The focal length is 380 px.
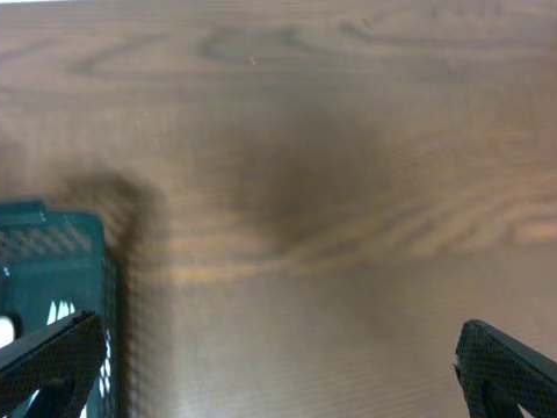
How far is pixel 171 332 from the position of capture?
0.312 metres

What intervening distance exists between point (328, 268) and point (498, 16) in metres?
0.389

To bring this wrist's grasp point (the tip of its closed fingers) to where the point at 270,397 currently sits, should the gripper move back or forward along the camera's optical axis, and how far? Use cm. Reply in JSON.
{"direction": "forward", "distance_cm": 20.5}

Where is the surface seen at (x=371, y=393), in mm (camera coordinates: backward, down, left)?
(-306, 150, -76)

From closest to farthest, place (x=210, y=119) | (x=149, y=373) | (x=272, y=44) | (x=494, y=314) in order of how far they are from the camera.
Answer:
(x=149, y=373)
(x=494, y=314)
(x=210, y=119)
(x=272, y=44)

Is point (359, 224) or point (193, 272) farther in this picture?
point (359, 224)

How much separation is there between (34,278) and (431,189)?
370 mm

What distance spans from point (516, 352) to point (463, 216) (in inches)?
12.60

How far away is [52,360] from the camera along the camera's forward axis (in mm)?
77

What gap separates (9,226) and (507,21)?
1.850ft

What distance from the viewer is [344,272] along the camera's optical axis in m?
0.339

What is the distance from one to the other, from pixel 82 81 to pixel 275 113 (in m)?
0.204

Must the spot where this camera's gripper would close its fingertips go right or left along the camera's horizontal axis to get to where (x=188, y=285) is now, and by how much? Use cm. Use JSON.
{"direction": "left", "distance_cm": 7.7}

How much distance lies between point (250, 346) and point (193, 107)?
24.1 centimetres

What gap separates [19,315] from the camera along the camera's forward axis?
0.999ft

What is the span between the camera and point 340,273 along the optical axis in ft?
1.110

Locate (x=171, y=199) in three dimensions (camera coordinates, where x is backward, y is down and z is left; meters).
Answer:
(-0.352, -0.009, 0.101)

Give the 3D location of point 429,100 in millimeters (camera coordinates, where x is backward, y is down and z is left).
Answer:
(-411, -119, -166)

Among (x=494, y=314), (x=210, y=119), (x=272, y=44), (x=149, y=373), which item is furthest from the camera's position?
(x=272, y=44)

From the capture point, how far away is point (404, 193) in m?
0.370

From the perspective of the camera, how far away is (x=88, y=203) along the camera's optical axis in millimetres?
345

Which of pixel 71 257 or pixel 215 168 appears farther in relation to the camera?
pixel 215 168

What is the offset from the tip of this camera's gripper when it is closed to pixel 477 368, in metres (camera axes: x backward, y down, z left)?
(0.009, 0.002, -0.046)

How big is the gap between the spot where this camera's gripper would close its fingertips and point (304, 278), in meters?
0.242

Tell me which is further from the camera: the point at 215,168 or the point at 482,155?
the point at 482,155

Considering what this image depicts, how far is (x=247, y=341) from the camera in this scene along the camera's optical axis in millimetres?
313

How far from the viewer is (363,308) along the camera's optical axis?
1.079 ft
